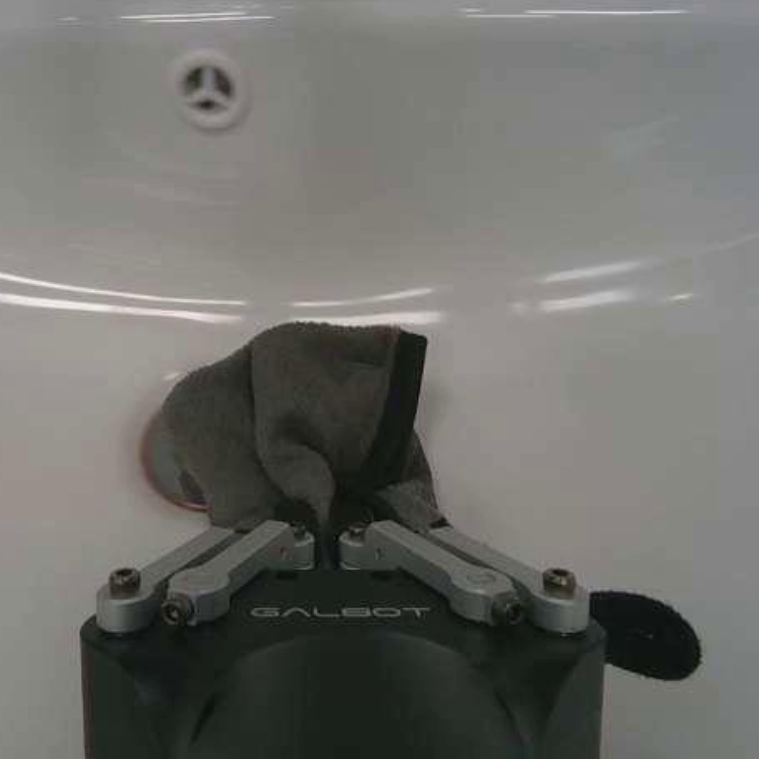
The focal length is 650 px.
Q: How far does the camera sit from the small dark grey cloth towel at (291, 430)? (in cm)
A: 19.2 centimetres
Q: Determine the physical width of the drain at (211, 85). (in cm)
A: 2.6 centimetres
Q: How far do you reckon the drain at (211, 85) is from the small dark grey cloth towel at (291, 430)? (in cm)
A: 13.4 centimetres
